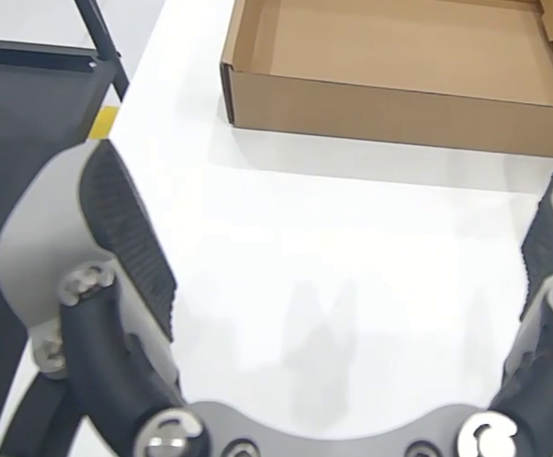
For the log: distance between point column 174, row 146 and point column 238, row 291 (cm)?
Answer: 11.8 centimetres
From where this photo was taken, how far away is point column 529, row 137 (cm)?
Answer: 30.9 centimetres
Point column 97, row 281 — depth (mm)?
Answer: 88 millimetres
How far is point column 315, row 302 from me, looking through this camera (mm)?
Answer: 283 millimetres
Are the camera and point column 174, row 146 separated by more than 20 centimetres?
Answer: yes
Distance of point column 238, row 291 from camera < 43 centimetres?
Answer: yes
